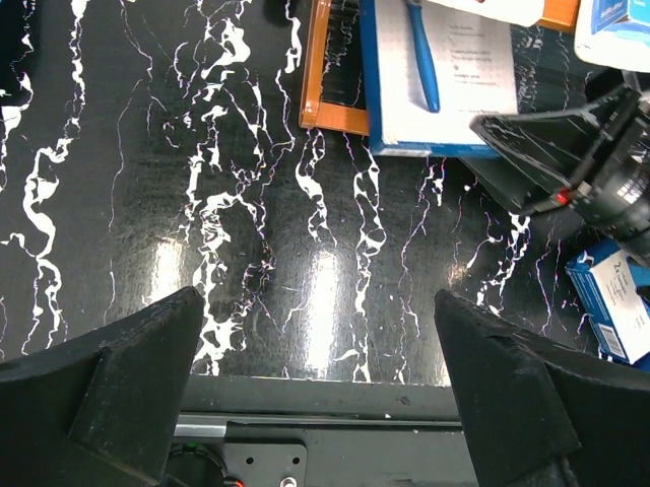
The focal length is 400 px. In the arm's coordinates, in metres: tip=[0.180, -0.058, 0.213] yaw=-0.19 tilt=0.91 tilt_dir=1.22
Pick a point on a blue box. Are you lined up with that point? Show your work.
Blue box: pixel (626, 17)
Spot straight below the gripper: (276, 274)
Gap right in the picture ≈ 0.174 m
Gap up in the picture ≈ 0.150 m
Picture right, in the arm's axes = (cos(yaw), sin(yaw)) = (cos(-0.19), sin(-0.19)) = (0.982, -0.189)
Picture up, in the arm's axes = (-sin(yaw), cos(yaw)) = (0.189, 0.982)
Move = gap right × picture right + gap up × picture up = 0.174 × (0.982, -0.189) + 0.150 × (0.189, 0.982) = (0.199, 0.114) m
New position = tip + move = (0.180, -0.058) + (0.199, 0.114) = (0.379, 0.056) m
Length of the move = √(0.199² + 0.114²) = 0.229 m
Lined up (within 0.02 m)? 0.229 ≥ 0.02, so no
